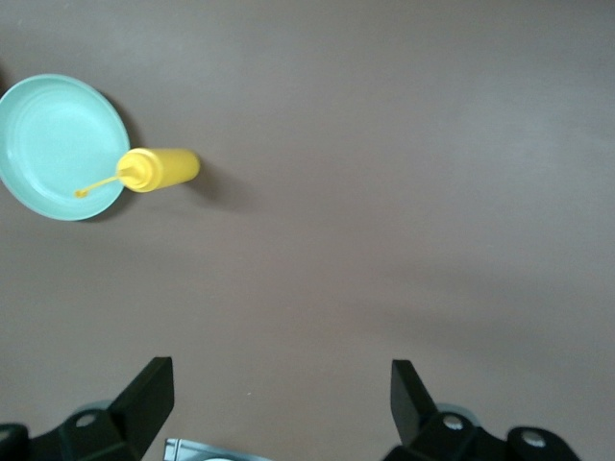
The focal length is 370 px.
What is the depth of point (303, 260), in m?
0.558
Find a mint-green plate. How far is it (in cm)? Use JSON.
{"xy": [62, 133], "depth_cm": 53.0}
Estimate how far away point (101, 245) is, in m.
0.570
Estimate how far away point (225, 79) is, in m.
0.506
